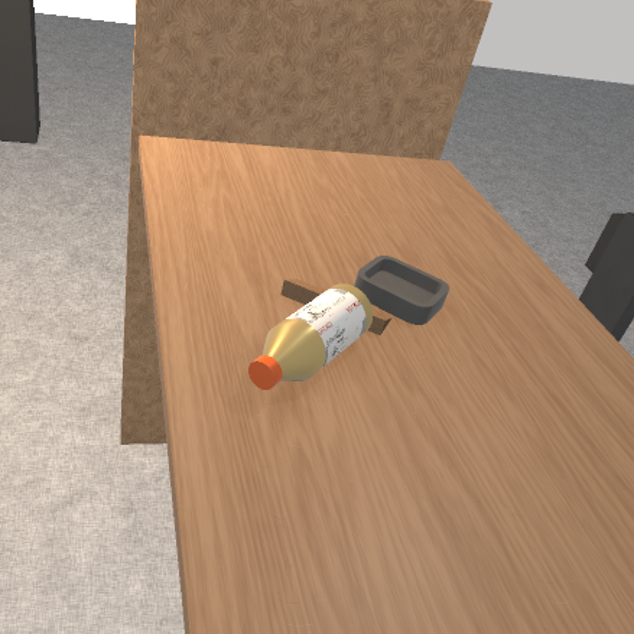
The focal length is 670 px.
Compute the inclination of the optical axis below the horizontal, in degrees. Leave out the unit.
34

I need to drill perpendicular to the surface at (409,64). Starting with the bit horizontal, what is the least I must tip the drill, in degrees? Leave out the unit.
0

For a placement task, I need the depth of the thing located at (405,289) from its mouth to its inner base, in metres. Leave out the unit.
0.018

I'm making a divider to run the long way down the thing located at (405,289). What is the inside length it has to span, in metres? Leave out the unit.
0.084

